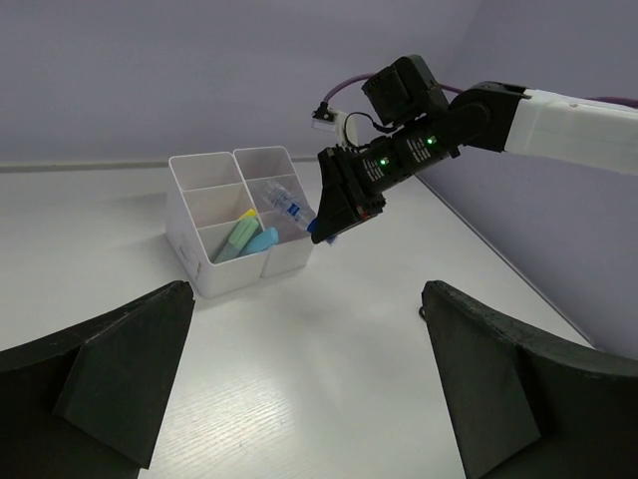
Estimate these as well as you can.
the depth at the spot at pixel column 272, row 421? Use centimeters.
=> 44.1 centimeters.
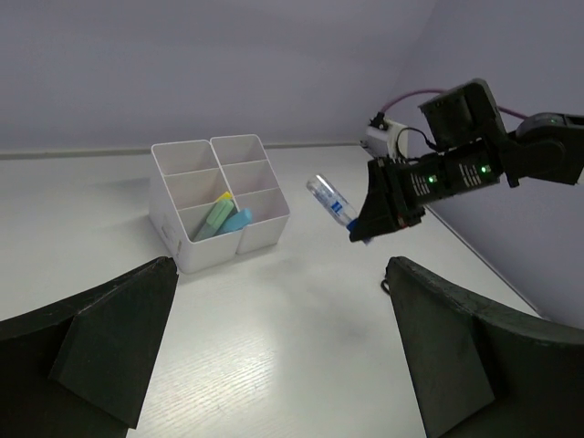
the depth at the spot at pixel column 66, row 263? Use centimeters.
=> 48.2 centimeters.
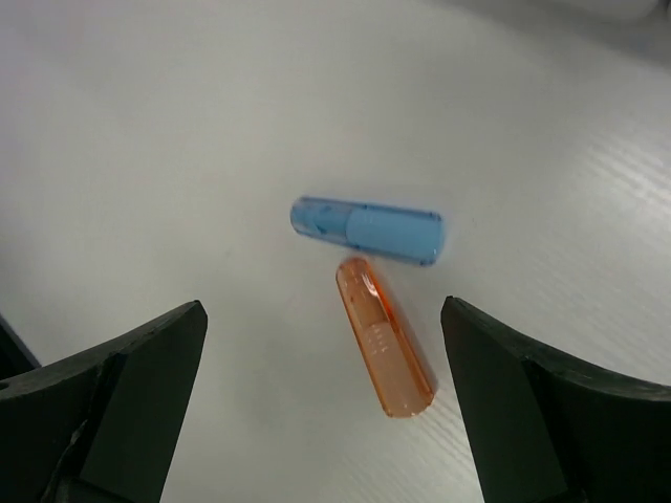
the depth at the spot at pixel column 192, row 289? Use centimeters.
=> 27.7 centimeters.
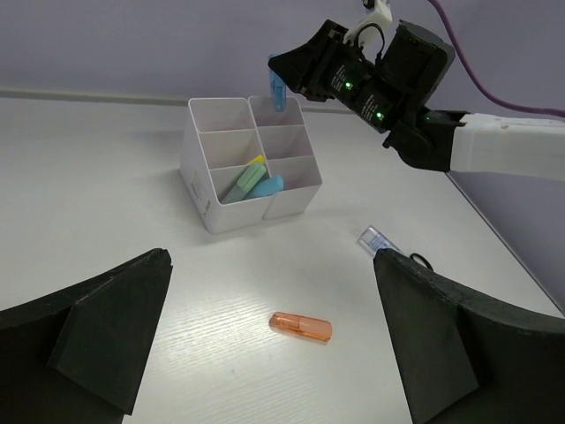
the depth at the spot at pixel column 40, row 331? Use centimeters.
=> 7.3 centimeters.
